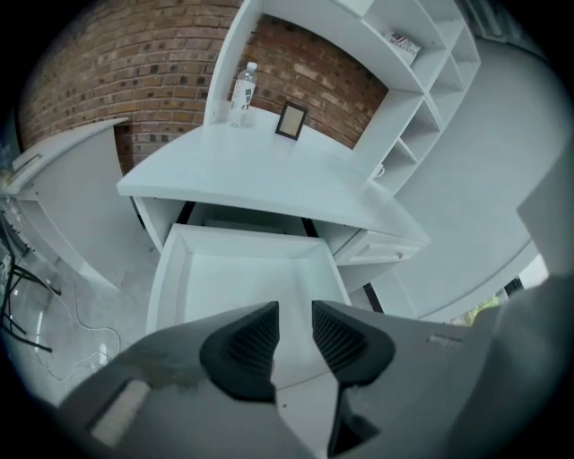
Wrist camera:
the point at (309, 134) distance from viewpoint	22.5 inches.
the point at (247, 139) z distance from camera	12.4 inches.
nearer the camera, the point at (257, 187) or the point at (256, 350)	The point at (256, 350).
